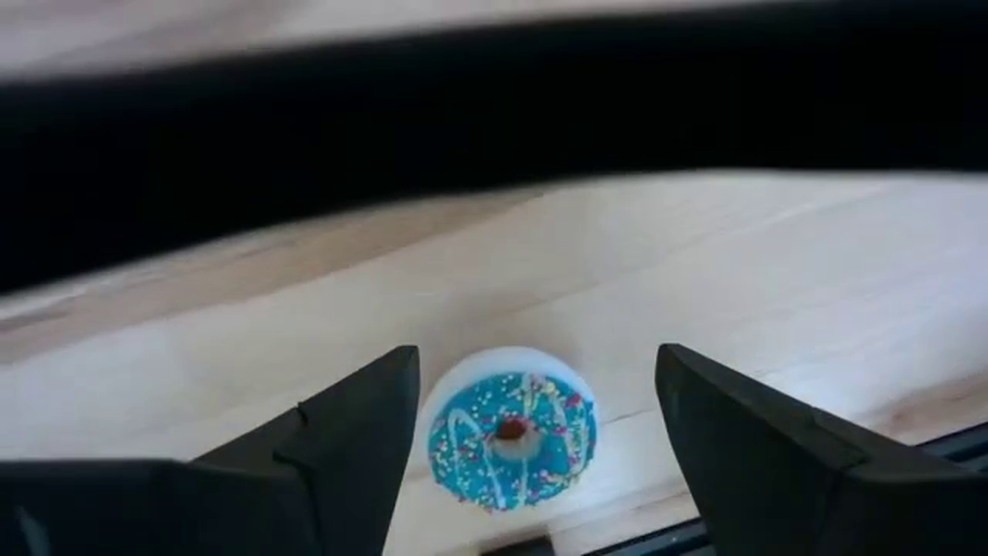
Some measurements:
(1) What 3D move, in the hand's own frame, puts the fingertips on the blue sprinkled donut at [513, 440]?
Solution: 0.2 in left; 1.0 in down; 0.4 in forward
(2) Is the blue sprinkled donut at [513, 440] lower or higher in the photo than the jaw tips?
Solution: lower
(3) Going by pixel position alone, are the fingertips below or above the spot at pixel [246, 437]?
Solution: above
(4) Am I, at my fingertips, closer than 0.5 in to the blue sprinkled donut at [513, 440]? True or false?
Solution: false
